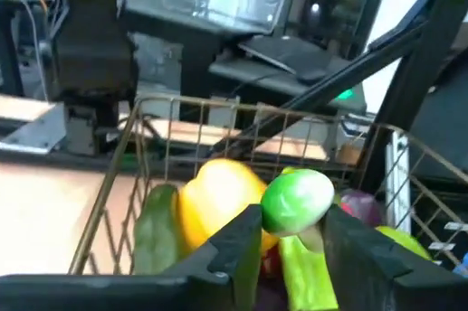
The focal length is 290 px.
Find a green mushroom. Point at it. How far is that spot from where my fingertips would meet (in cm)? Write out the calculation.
Where the fingertips would meet: pixel (295, 217), depth ≈ 11.0 cm
Green mushroom: pixel (300, 193), depth ≈ 10.6 cm
Forward = object depth - fingertip depth = 10.6 - 11.0 = -0.4 cm
Right of the fingertips ≈ 0.1 cm
Down from the fingertips ≈ -0.9 cm
Distance = √(forward² + right² + down²) = √((-0.4)² + 0.1² + (-0.9)²) = 1.0 cm
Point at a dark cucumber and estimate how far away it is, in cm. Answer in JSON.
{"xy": [159, 242], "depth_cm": 17.5}
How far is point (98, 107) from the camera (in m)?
0.323
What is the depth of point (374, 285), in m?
0.066
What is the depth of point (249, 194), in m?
0.212
